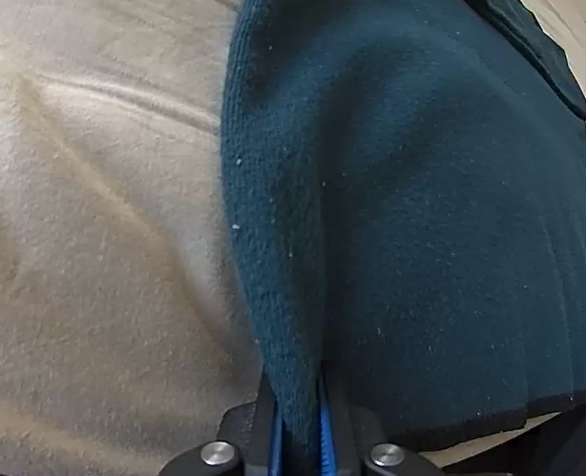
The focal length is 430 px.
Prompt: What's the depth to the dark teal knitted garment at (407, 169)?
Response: 0.172 m

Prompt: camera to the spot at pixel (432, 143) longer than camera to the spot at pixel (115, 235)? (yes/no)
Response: Yes

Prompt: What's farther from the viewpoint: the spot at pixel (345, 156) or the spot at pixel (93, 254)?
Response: The spot at pixel (345, 156)

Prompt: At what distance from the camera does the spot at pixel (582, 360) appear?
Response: 0.250 m

